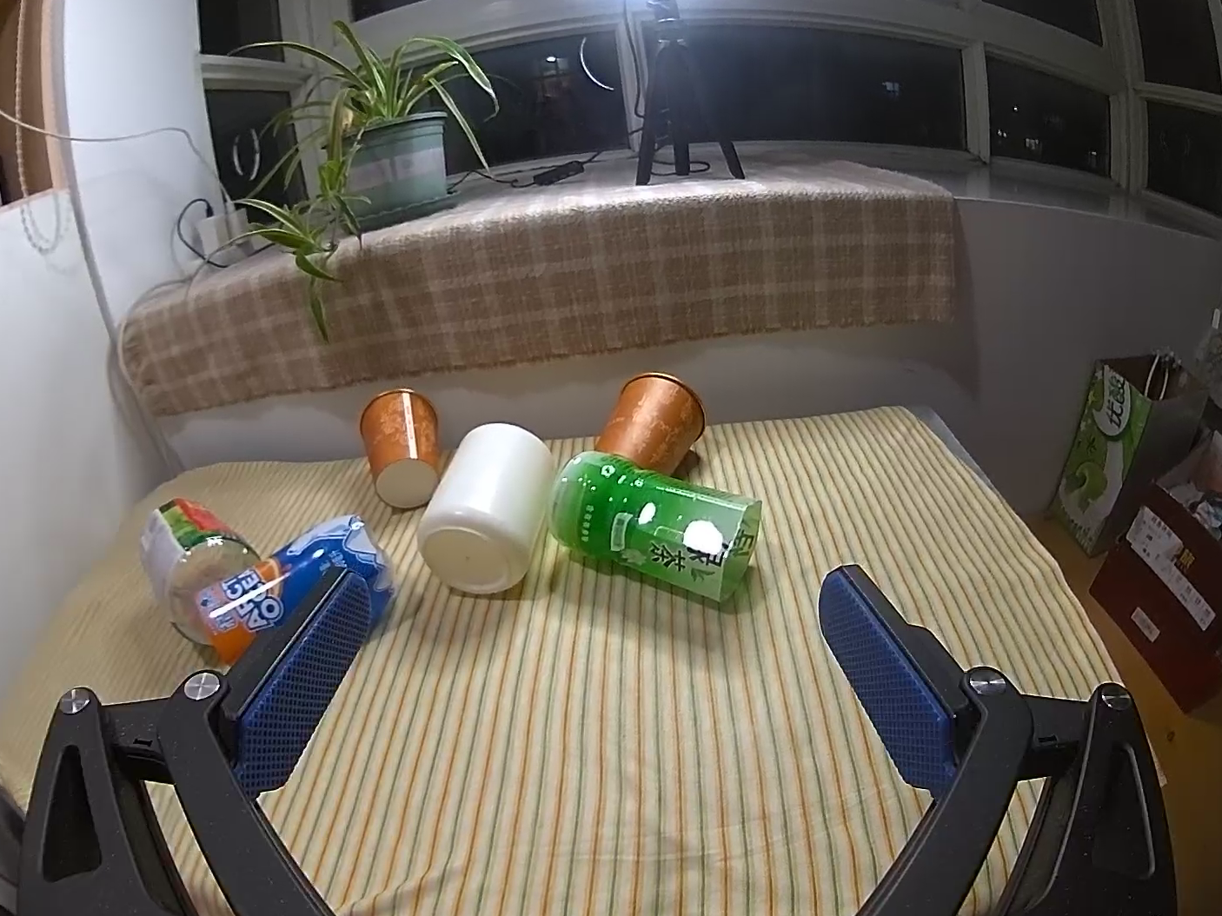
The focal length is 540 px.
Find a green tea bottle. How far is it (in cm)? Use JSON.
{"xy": [690, 536], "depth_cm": 27.4}
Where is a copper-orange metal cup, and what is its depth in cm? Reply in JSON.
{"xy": [656, 422], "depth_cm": 37.1}
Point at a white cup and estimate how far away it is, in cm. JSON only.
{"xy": [482, 521], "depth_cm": 29.0}
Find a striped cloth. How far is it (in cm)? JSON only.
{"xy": [588, 756], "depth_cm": 21.8}
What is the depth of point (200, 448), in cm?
53.3
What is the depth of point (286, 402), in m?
0.502
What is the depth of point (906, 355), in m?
0.470
